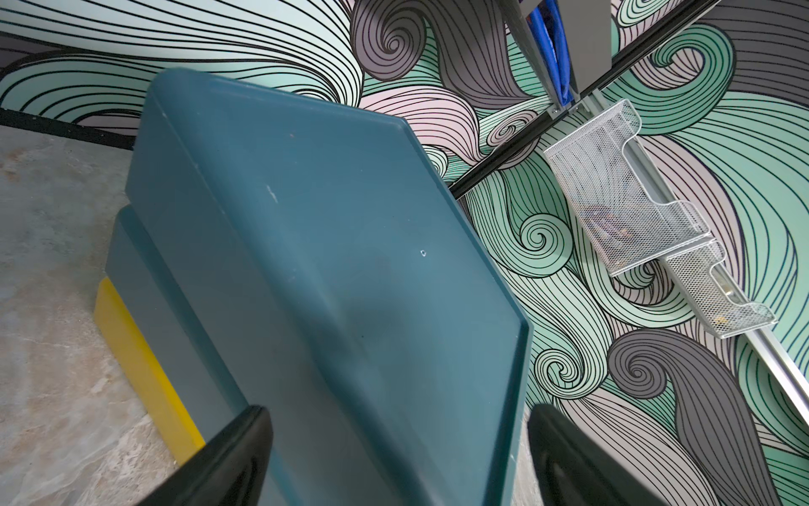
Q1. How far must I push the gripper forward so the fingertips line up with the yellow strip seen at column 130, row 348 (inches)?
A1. Counting only the direction the gripper points, the yellow strip seen at column 130, row 348 is ahead of the jaw tips by 3 in.

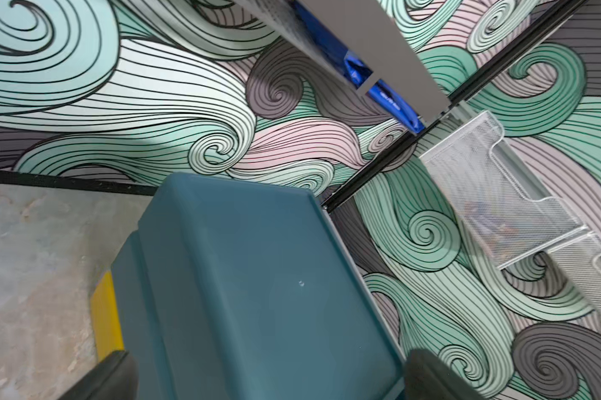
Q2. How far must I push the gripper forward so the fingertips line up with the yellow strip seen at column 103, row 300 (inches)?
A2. Counting only the direction the gripper points, the yellow strip seen at column 103, row 300 is ahead of the jaw tips by 6 in.

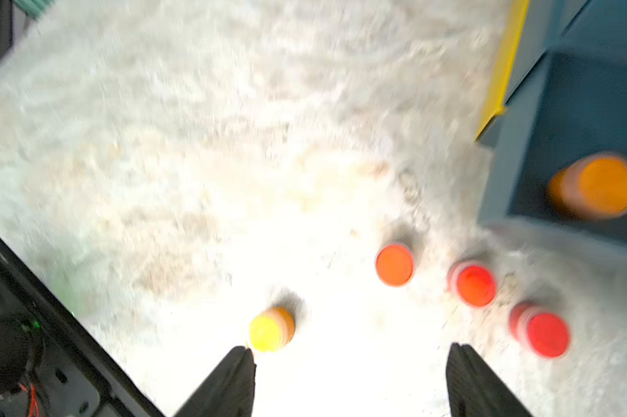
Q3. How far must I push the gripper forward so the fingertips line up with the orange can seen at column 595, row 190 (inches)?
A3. Counting only the direction the gripper points, the orange can seen at column 595, row 190 is ahead of the jaw tips by 4 in.

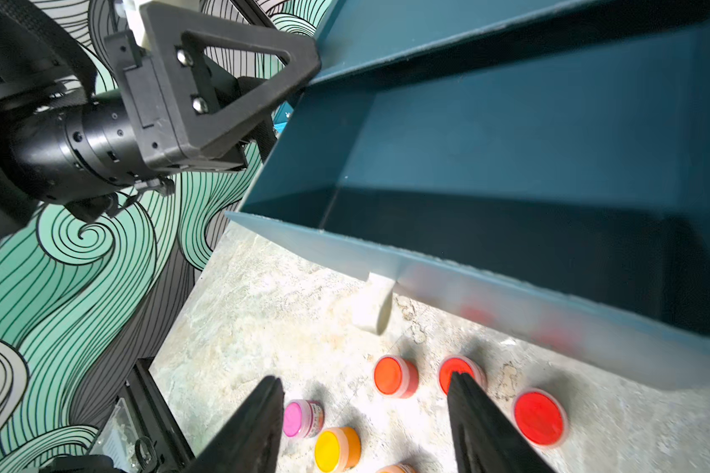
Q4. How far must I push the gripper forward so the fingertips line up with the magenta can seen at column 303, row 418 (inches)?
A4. Counting only the direction the gripper points, the magenta can seen at column 303, row 418 is ahead of the jaw tips by 4 in.

